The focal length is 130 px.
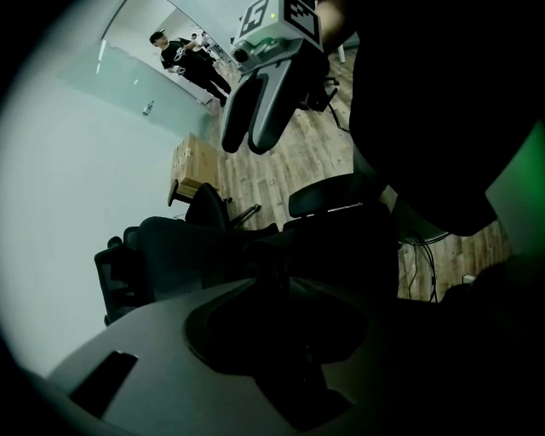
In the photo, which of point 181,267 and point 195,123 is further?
point 195,123

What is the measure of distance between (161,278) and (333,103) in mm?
1968

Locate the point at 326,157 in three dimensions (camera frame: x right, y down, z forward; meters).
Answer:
(0.492, -0.550, 1.087)

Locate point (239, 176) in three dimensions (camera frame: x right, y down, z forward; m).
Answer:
(-0.407, -0.476, 1.485)

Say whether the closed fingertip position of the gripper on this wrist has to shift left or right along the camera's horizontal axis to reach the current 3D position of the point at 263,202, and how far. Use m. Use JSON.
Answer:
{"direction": "left", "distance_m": 0.109}

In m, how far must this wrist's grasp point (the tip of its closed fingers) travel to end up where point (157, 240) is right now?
0.394

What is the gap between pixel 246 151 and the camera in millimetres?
1507

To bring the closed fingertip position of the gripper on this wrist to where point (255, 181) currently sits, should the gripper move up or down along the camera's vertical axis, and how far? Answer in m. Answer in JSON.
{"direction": "up", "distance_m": 0.432}

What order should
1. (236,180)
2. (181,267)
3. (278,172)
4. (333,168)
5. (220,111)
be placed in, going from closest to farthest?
(181,267), (333,168), (278,172), (236,180), (220,111)

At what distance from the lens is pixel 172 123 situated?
1.361 metres

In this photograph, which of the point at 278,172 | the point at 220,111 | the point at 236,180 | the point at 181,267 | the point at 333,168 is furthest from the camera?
the point at 220,111

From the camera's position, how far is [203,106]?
1.781 m

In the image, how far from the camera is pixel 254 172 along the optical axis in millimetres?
1403

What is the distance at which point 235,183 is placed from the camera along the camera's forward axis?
4.912ft

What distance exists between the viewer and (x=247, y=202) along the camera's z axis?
54.26 inches

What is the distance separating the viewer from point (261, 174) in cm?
135.9

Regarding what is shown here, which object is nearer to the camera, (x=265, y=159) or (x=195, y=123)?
(x=265, y=159)

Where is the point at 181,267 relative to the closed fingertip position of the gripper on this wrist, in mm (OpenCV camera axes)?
(-281, 101, 211)

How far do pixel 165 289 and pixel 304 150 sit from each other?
4.641 feet

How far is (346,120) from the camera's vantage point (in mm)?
1026

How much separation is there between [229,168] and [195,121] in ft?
4.097

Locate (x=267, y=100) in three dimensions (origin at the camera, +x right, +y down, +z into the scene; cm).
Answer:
(-0.5, -10.0, 9.0)

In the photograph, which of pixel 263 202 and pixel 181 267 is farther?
pixel 263 202

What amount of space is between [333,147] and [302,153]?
0.990ft

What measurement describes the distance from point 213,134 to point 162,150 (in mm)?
913

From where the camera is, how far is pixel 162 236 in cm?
30.7

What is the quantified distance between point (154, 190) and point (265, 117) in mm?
1678
